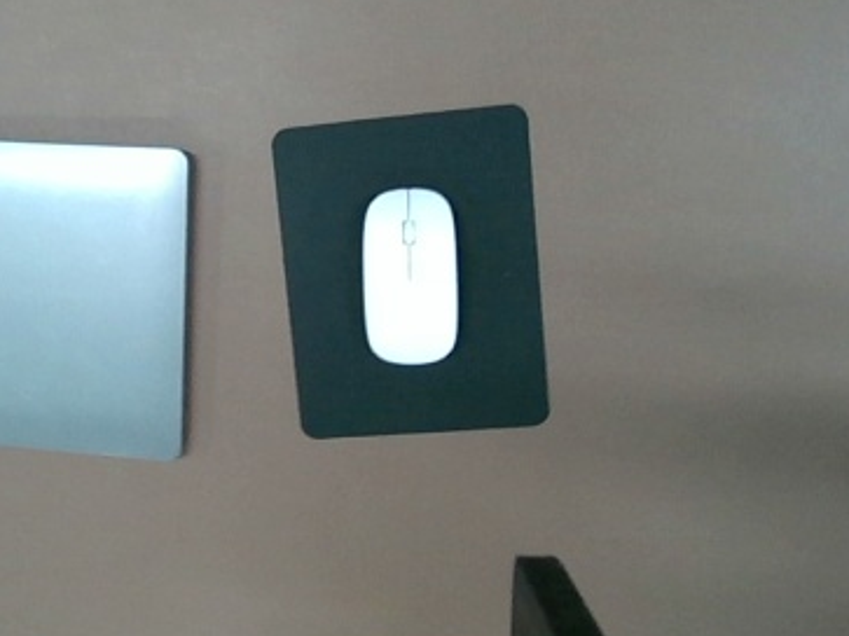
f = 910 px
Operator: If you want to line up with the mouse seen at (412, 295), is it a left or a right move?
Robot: right
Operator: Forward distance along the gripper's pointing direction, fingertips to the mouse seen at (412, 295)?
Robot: about 40.8 cm
